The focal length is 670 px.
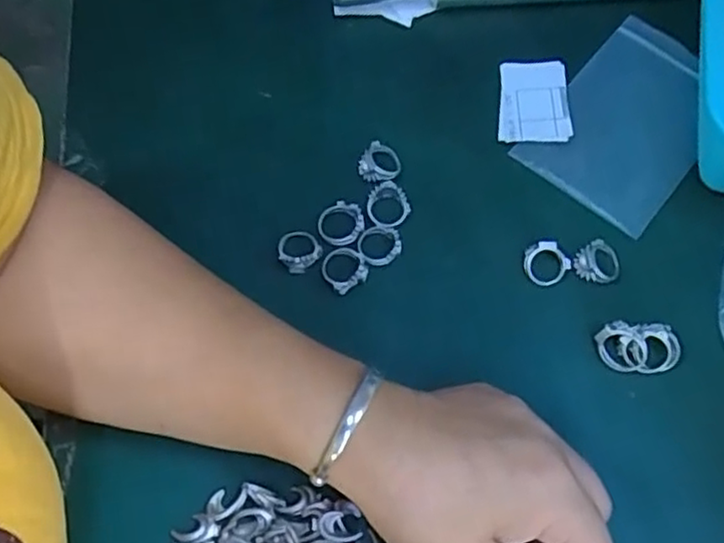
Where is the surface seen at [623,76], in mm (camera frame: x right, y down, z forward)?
(148, -110, 386)

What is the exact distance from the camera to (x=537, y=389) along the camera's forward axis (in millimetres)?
320

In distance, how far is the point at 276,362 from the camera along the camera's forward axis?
0.25 meters

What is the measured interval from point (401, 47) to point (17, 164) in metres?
0.23

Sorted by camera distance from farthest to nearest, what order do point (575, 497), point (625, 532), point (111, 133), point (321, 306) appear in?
point (111, 133) > point (321, 306) > point (625, 532) > point (575, 497)

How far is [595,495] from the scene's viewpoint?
27.3 cm

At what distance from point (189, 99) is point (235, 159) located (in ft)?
0.20

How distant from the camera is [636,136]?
37.2 centimetres

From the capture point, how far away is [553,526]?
246 mm

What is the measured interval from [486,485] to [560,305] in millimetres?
124

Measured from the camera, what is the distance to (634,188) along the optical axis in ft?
1.18

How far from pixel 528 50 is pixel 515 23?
0.02m

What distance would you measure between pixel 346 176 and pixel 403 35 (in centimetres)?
10.6

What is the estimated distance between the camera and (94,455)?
309 mm

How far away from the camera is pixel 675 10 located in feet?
1.31

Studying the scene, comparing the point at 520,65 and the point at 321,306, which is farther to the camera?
the point at 520,65

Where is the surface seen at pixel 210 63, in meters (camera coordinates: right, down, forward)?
(-0.093, -0.128, 0.413)

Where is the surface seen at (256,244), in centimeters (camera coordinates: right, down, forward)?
(-5.4, -1.4, 34.3)

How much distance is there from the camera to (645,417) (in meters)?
0.32

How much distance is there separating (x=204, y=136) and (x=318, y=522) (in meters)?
0.22

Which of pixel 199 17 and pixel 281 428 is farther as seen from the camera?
pixel 199 17

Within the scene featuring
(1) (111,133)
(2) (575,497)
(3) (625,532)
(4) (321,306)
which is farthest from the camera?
(1) (111,133)

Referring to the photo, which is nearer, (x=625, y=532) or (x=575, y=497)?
(x=575, y=497)
